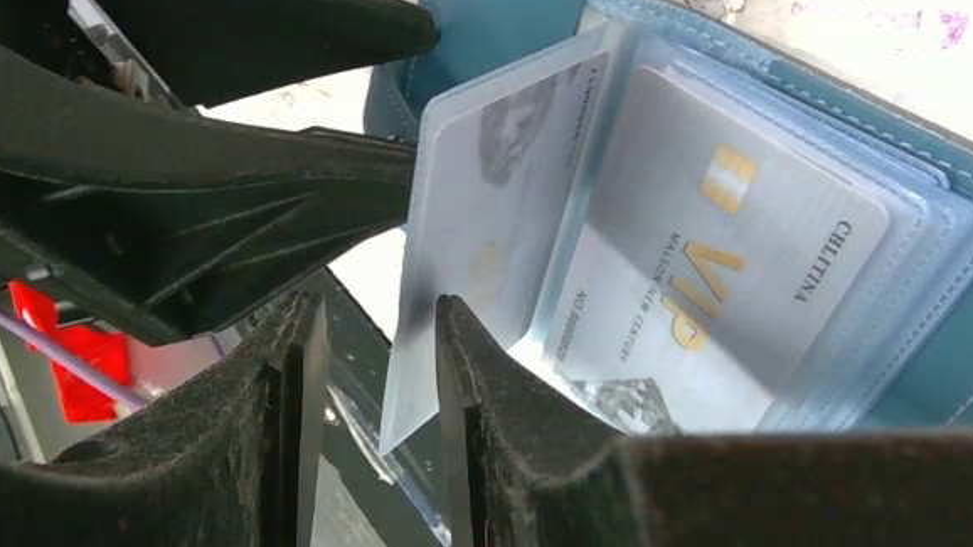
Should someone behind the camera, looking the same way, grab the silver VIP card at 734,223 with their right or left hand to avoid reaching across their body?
right

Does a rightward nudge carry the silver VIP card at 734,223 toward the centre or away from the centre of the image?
away from the centre

